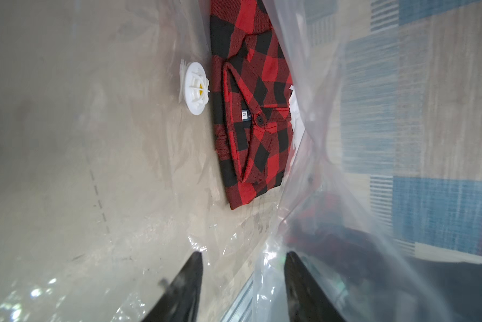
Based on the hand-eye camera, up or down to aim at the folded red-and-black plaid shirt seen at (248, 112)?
up

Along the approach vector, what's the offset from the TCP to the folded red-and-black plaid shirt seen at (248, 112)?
approx. 0.220 meters

